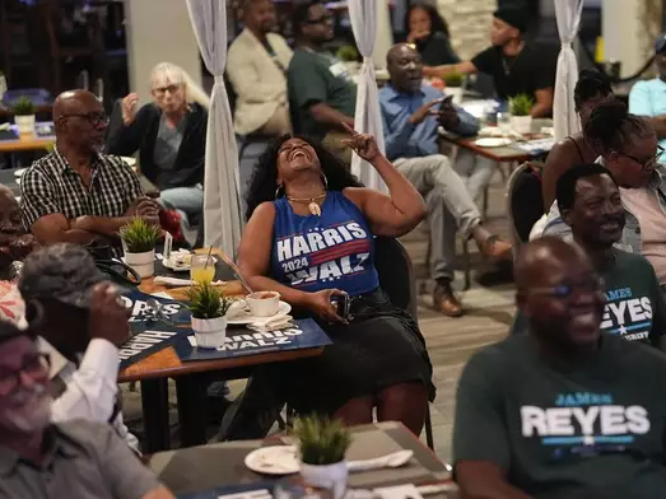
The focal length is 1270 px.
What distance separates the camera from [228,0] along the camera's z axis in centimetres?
1210

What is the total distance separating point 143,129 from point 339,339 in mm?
2652

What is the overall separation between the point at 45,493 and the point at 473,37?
8.47m

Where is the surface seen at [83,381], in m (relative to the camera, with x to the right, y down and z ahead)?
(-0.54, 0.28, 2.73)

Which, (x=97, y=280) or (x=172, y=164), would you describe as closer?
(x=97, y=280)

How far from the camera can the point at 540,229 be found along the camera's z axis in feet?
13.4

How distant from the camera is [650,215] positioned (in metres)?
4.48

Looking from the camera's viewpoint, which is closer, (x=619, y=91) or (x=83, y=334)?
(x=83, y=334)

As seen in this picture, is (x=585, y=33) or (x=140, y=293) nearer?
(x=140, y=293)

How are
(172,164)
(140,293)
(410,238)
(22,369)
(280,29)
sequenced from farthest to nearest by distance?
(280,29) > (410,238) > (172,164) > (140,293) > (22,369)

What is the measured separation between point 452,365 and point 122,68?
23.2ft

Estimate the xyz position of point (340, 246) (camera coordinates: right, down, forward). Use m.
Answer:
(0.03, -0.01, 4.34)

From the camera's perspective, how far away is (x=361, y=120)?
620cm

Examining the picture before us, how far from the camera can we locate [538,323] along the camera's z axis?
106 inches

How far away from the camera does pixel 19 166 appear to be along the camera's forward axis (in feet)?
26.6

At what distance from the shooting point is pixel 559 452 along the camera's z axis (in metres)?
2.60

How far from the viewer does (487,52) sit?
7966 millimetres

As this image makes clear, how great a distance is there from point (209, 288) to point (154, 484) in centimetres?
120

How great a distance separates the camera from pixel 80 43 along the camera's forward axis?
39.3 ft

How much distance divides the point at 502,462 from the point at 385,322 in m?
1.67

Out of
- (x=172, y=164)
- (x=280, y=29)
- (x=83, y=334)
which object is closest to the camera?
(x=83, y=334)

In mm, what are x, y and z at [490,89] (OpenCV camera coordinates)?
(1058, -1071, 8542)

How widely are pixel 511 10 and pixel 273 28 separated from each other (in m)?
1.43
